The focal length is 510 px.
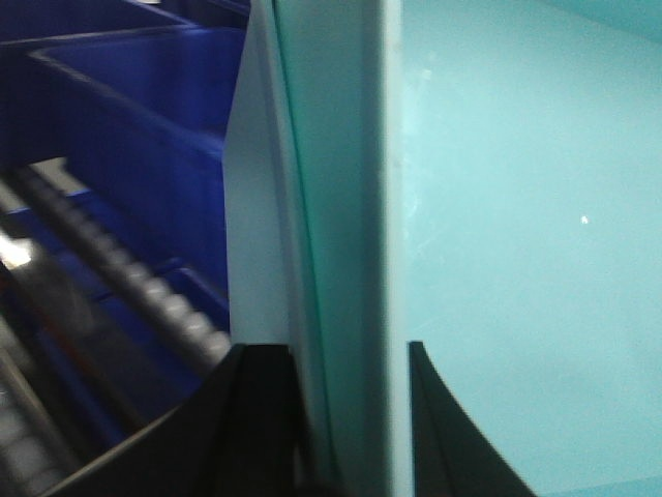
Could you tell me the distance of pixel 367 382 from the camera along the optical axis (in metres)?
0.086

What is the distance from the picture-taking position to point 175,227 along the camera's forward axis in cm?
56.5

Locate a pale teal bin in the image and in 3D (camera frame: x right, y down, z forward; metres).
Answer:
[331,186], at (0.002, -0.007, 0.096)

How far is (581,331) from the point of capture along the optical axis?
8.71 inches

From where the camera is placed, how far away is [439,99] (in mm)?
188

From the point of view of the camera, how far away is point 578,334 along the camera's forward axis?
22.0cm

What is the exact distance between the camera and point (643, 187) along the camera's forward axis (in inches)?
9.34

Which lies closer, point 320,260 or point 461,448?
point 461,448

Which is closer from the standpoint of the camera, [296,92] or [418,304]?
[296,92]

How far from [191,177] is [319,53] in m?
0.420

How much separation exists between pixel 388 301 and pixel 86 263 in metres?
0.605

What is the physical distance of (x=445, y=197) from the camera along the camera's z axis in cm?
19.4

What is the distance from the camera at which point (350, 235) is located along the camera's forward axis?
9.0cm

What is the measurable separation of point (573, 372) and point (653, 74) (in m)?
0.145

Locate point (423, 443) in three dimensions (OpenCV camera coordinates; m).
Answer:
(0.016, 0.033, 0.077)

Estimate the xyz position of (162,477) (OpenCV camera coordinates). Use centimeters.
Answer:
(-2.0, 3.2, 6.5)

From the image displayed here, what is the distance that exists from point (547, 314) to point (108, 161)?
1.788 ft

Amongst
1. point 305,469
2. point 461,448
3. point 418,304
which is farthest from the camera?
point 418,304
